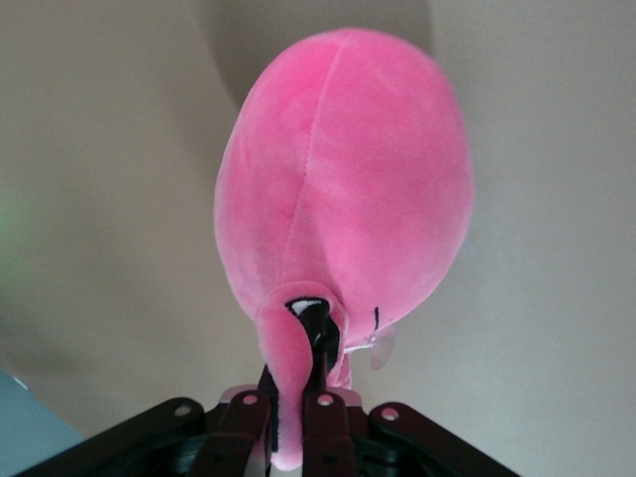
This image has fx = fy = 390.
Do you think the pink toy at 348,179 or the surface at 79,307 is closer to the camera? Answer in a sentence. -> That's the pink toy at 348,179.
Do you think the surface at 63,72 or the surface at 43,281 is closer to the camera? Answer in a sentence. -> That's the surface at 63,72.
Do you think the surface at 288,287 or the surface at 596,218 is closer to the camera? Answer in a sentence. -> That's the surface at 288,287.
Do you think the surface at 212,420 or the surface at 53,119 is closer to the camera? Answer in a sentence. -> That's the surface at 212,420.
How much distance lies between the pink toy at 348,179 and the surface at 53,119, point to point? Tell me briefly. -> ~12.8 inches
